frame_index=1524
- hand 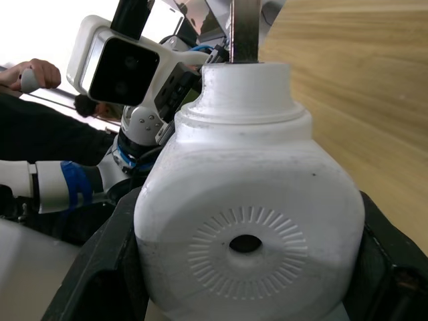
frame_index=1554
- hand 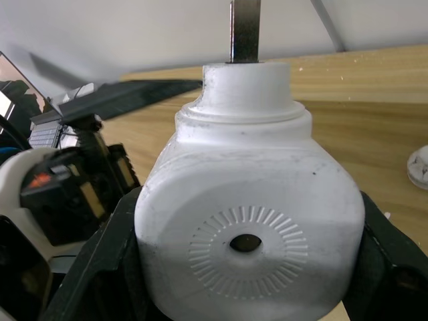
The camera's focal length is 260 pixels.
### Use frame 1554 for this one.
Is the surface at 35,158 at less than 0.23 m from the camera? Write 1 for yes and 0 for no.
1

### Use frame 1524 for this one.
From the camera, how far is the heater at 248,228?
0.064 m.

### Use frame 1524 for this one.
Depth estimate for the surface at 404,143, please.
0.262 m or so.

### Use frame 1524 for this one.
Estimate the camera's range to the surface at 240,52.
0.069 m from the camera.

